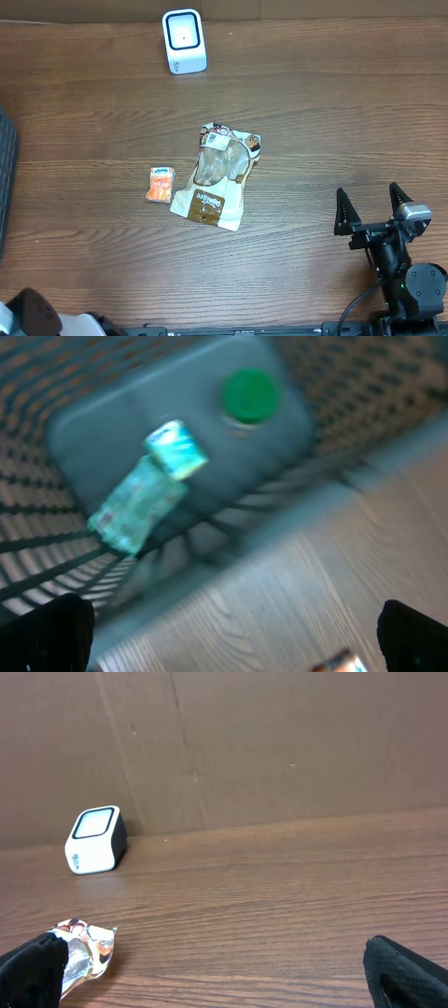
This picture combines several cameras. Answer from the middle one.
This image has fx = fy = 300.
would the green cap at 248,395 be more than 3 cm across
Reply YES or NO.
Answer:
YES
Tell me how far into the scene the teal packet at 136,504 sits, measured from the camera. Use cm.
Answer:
40.3 cm
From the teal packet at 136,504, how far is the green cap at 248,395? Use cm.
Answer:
20.2 cm
